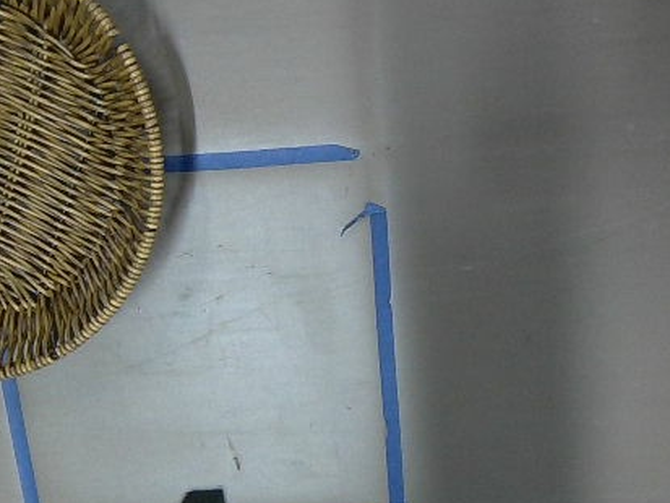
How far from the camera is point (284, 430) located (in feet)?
1.58

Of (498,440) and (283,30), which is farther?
(498,440)

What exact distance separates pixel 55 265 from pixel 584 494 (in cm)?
35.9

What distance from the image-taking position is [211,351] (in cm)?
47.4

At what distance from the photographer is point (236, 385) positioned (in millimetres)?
478

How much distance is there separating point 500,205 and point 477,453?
0.16 meters

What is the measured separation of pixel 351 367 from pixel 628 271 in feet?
0.58

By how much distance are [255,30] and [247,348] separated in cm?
18.8

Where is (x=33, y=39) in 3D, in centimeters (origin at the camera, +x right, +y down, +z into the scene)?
(-16.5, -11.6, 43.1)

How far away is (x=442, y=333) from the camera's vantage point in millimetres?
461

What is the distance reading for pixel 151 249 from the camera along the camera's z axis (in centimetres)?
46.2

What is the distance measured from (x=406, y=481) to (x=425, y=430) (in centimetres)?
3.7

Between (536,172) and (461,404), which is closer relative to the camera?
(536,172)

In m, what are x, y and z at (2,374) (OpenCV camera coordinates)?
(-0.189, 0.070, 0.444)

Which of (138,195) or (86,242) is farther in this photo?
(86,242)

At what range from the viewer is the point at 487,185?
438mm

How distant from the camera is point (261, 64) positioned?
17.00 inches

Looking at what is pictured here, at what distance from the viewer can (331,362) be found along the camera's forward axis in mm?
470

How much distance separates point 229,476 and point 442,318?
6.80 inches

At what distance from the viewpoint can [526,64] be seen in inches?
16.57

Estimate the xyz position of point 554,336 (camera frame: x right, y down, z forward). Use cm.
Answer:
(13.4, 5.2, 45.6)
